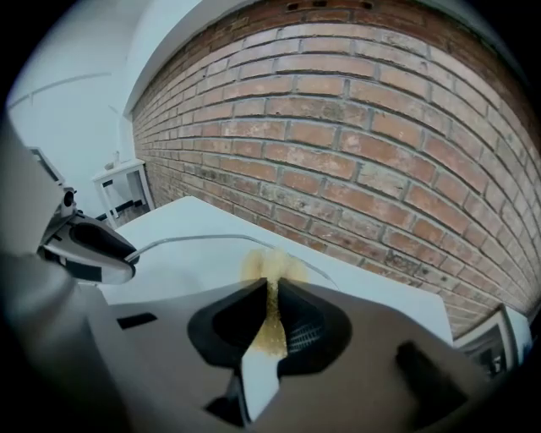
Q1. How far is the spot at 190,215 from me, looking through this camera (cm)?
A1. ~30.8 centimetres

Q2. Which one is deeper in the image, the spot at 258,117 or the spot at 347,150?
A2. the spot at 258,117

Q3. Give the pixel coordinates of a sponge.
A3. 273,269

